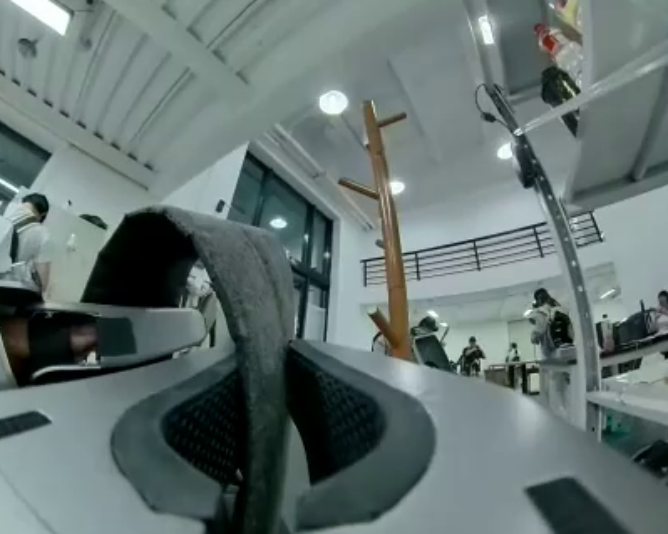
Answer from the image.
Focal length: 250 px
### Which one is more in the foreground, the surface at <288, 141> or the surface at <42, 166>? Answer in a sentence.
Looking at the surface at <288, 141> and the surface at <42, 166>, what sits nearer the lens is the surface at <42, 166>.

### When you look at this photo, can you tell me which of the two, the surface at <126, 136> or the surface at <414, 62>, is positioned farther away from the camera that took it? Answer in a sentence.
Given the surface at <126, 136> and the surface at <414, 62>, the farther one from the lens is the surface at <414, 62>.

### Does the gap between the lens and the surface at <81, 285> exceed 3.3 m? Yes or no?
No.

### Looking at this photo, what's the depth of the surface at <265, 34> (metres)? Round it. Tell me briefly.
The camera depth at the surface at <265, 34> is 1.2 m.

### In the actual world, the surface at <446, 308> is how far from the surface at <288, 141> (metres)? Round it. Answer in a sentence.
The distance from the surface at <446, 308> to the surface at <288, 141> is 5.1 m.

### I want to know how far the surface at <265, 34> is from the surface at <81, 285>. I need it in metres. Round it. Answer in a sentence.
The 3D distance between the surface at <265, 34> and the surface at <81, 285> comes to 2.6 m.

